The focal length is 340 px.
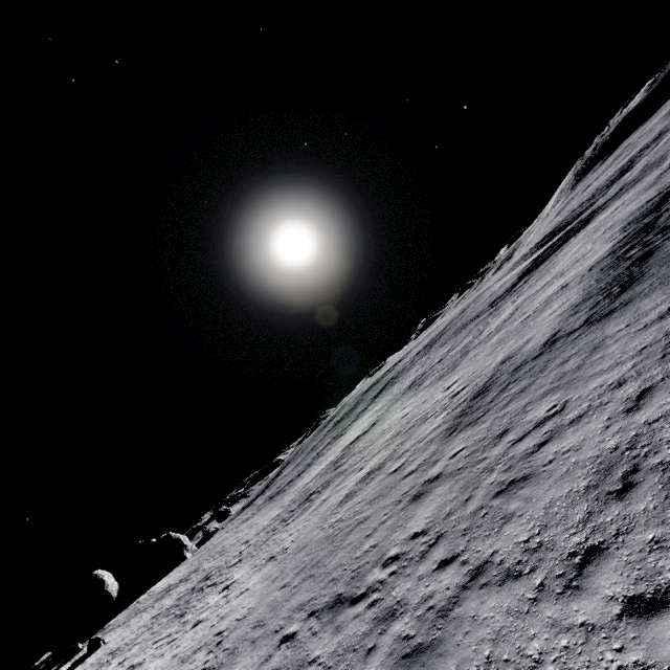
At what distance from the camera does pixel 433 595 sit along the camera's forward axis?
694cm

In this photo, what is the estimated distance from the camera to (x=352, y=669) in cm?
689

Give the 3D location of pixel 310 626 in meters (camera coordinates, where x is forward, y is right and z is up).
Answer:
(9.59, -0.70, -8.34)

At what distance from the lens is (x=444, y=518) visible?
919cm

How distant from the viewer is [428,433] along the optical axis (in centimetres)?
1733

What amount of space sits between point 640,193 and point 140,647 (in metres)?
49.4

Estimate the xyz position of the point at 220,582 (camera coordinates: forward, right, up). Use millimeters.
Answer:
(24562, -8405, -18153)

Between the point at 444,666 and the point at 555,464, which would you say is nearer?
the point at 444,666

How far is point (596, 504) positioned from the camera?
5.82 m

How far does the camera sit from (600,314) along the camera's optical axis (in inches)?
505

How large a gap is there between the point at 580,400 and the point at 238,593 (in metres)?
19.7

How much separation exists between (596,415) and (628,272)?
32.5 feet

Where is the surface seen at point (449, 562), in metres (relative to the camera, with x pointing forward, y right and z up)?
(7.44, 2.55, -5.06)

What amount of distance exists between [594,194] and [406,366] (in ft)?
176

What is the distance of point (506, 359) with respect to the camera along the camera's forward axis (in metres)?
17.5

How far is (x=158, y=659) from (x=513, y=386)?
22788mm

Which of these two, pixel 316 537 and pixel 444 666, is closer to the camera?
pixel 444 666

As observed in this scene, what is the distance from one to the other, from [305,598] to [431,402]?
14576mm

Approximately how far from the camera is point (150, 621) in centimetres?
3075

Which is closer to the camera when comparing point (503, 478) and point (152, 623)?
point (503, 478)

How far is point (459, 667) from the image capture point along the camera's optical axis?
5180 millimetres

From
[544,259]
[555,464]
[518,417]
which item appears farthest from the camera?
[544,259]

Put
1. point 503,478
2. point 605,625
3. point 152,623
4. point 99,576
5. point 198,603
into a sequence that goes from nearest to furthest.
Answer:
point 605,625, point 503,478, point 198,603, point 152,623, point 99,576
